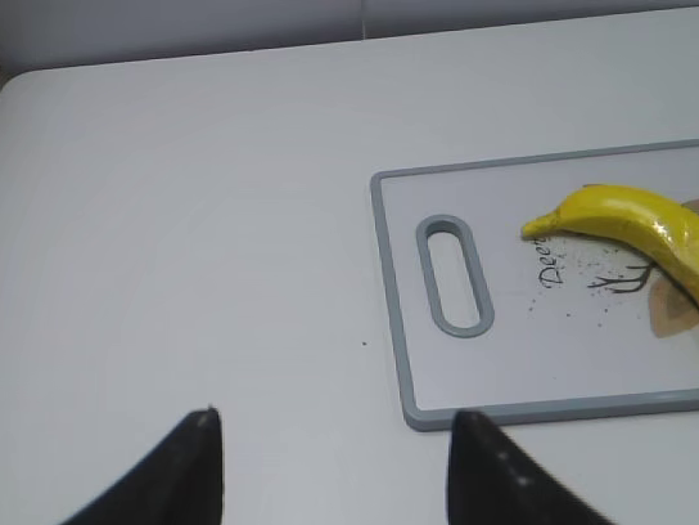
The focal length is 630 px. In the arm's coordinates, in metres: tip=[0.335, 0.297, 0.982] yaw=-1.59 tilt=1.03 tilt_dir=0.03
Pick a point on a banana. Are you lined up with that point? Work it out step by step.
Banana: at (661, 238)
Where the gripper would land, going straight down: below the image
Offset right in the image ≈ 0.198 m
Offset up in the image ≈ 0.230 m
Image right, in the arm's axes = (cos(yaw), sin(yaw)) = (cos(-1.59), sin(-1.59)) = (-0.019, -1.000)
Image up, in the arm's axes = (-sin(yaw), cos(yaw)) = (1.000, -0.019)
Move = offset right × image right + offset up × image up = 0.198 × (-0.019, -1.000) + 0.230 × (1.000, -0.019) = (0.226, -0.202) m
Goal = tip + move = (0.335, 0.297) + (0.226, -0.202) = (0.561, 0.095) m
Length of the move = √(0.226² + (-0.202)²) = 0.303 m
Lined up (within 0.02 m)? 0.303 ≥ 0.02, so no
